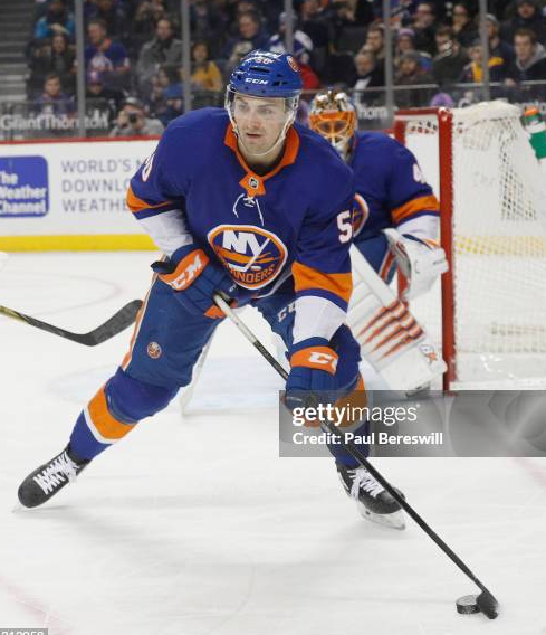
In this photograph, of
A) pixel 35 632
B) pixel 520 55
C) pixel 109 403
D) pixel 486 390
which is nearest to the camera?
pixel 35 632

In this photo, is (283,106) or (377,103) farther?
(377,103)

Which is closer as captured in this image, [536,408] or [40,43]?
[536,408]

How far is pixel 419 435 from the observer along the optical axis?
6339mm

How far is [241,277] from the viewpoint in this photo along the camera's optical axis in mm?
4683

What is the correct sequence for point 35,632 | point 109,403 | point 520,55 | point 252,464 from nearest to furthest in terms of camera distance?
point 35,632
point 109,403
point 252,464
point 520,55

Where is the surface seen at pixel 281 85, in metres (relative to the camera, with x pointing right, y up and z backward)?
(0.02, 0.44, -4.22)

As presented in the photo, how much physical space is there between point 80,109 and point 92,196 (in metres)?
0.97

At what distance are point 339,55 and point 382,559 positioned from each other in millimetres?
12323

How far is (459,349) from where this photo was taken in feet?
26.3

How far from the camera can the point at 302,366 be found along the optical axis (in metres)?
4.31

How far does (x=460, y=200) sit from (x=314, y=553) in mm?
4327

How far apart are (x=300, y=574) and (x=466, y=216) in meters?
4.36

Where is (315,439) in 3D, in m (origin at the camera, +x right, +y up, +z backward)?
(0.12, -0.34, -6.10)

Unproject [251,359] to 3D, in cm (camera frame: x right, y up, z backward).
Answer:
(-8, -16, -839)

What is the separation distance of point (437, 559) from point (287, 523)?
57 cm

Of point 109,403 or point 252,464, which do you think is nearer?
point 109,403

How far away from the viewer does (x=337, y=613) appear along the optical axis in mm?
3897

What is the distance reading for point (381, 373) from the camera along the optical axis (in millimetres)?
7021

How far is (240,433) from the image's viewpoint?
21.0 feet

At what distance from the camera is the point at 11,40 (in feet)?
61.0

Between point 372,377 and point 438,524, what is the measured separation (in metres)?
3.03

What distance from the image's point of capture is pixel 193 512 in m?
5.07
